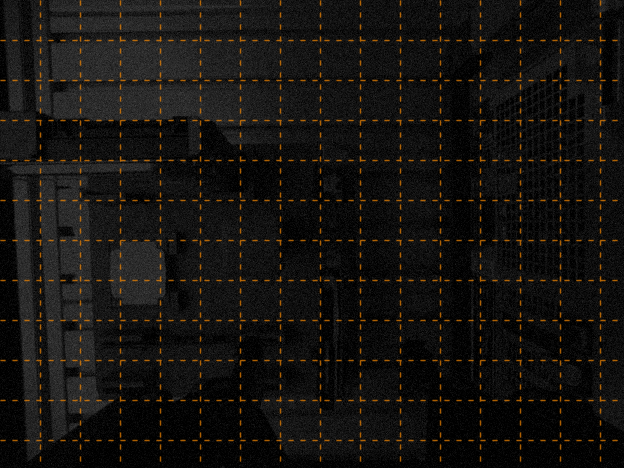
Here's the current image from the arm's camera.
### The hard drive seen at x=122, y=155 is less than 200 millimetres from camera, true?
yes

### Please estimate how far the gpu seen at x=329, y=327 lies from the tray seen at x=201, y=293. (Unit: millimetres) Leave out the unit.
126

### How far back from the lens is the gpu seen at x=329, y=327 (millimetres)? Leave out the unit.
250

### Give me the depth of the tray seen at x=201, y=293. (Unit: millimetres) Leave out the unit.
322

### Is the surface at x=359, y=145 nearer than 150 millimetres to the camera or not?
no

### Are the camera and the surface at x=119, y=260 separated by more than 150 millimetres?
yes

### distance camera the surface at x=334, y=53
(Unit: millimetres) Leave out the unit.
323

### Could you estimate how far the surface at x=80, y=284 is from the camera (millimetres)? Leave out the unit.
327

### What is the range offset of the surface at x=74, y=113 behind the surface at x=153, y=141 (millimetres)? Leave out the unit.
154

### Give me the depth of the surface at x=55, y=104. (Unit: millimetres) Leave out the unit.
323

